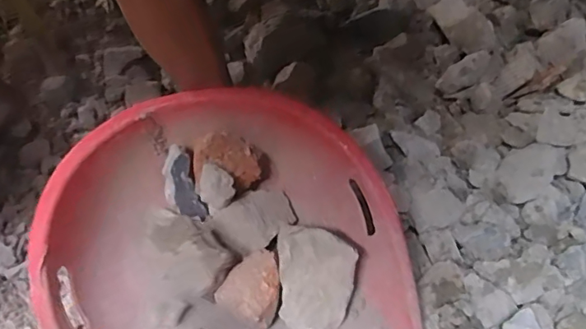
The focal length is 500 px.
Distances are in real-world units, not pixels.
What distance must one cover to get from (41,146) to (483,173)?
861 millimetres

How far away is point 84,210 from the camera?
0.649m

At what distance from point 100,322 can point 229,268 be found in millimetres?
165

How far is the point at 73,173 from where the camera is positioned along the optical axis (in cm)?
63.5

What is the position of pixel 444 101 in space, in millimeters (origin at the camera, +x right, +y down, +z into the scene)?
(310, -127, 1028)

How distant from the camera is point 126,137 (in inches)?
26.65

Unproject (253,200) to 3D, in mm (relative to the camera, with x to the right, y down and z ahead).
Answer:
(-55, 52, 715)

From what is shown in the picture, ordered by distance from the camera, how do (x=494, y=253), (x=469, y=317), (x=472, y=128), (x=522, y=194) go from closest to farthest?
1. (x=469, y=317)
2. (x=494, y=253)
3. (x=522, y=194)
4. (x=472, y=128)

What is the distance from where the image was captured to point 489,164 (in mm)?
865

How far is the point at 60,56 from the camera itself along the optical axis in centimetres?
123.2

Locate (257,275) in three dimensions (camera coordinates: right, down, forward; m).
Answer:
(-0.044, 0.141, 0.623)

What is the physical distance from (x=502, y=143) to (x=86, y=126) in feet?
2.799

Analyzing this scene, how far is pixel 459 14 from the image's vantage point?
108.4 centimetres

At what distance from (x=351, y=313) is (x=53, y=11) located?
1249mm

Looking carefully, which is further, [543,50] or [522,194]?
[543,50]

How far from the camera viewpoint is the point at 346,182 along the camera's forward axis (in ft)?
2.303

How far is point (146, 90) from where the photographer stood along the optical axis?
1140 millimetres

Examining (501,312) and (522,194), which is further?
(522,194)

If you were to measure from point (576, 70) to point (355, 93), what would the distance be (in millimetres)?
443

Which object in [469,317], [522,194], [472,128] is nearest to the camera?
[469,317]

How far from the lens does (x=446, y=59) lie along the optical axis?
3.467 feet

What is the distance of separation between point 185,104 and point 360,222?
0.937ft

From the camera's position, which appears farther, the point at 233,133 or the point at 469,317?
the point at 233,133
